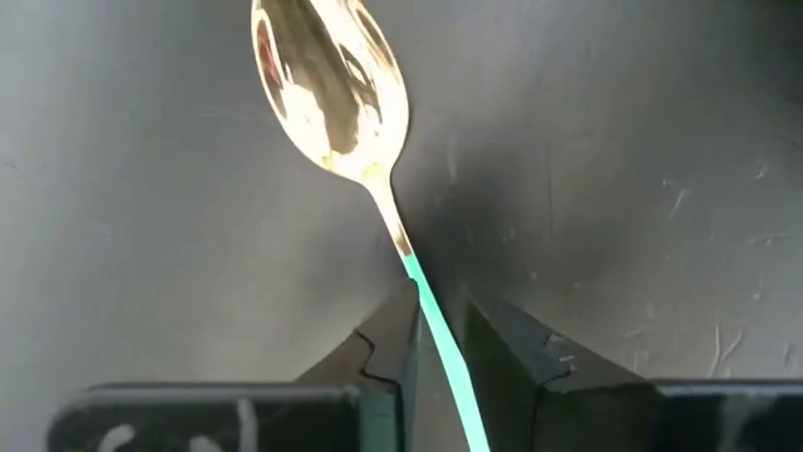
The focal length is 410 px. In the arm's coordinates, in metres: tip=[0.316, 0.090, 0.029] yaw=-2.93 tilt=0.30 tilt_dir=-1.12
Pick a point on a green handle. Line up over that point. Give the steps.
Green handle: pixel (442, 345)
Where the gripper would land: (440, 277)
Gap right in the picture ≈ 0.001 m
Gap up in the picture ≈ -0.026 m
Picture right, in the arm's axes = (cos(yaw), sin(yaw)) = (cos(-2.93), sin(-2.93)) = (-0.978, -0.210)
Picture up, in the arm's axes = (-sin(yaw), cos(yaw)) = (0.210, -0.978)
Move = gap right × picture right + gap up × picture up = 0.001 × (-0.978, -0.210) + (-0.026) × (0.210, -0.978) = (-0.006, 0.025) m
Target = tip + move = (0.316, 0.090) + (-0.006, 0.025) = (0.310, 0.115) m
Distance to move = √((-0.006)² + 0.025²) = 0.026 m
Lined up before the move (within 0.02 m)? 0.026 ≥ 0.02, so no
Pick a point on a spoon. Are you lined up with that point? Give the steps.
Spoon: pixel (329, 82)
Where the gripper would land: (440, 277)
Gap right in the picture ≈ -0.038 m
Gap up in the picture ≈ 0.069 m
Picture right, in the arm's axes = (cos(yaw), sin(yaw)) = (cos(-2.93), sin(-2.93)) = (-0.978, -0.210)
Picture up, in the arm's axes = (-sin(yaw), cos(yaw)) = (0.210, -0.978)
Move = gap right × picture right + gap up × picture up = -0.038 × (-0.978, -0.210) + 0.069 × (0.210, -0.978) = (0.052, -0.060) m
Target = tip + move = (0.316, 0.090) + (0.052, -0.060) = (0.368, 0.030) m
Distance to move = √(0.052² + (-0.060)²) = 0.079 m
Lined up (within 0.02 m)? 0.079 ≥ 0.02, so no
